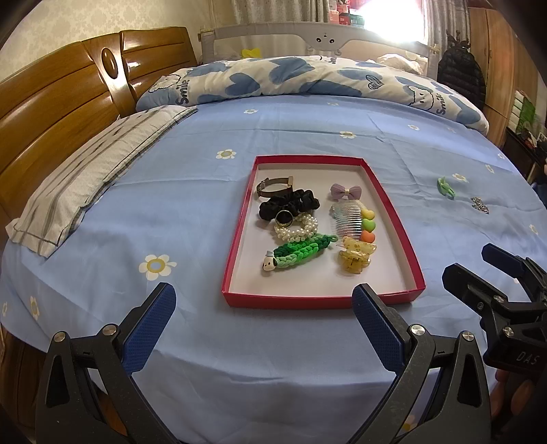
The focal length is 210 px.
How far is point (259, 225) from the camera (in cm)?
29.0
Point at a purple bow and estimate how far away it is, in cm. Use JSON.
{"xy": [338, 191], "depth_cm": 31.2}
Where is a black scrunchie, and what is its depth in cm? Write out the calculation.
Position in the image: (301, 201)
Opposite edges: (258, 213), (314, 197)
Size in pixels = √((314 - 258)² + (213 - 197)²) = 58 px
Physical size ≈ 7.9 cm
Distance = focal length × physical size / size in pixels = 210 × 7.9 / 58 = 28.6 cm
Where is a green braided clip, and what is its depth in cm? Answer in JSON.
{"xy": [291, 253], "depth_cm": 24.5}
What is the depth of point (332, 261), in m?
0.239
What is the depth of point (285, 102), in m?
0.720
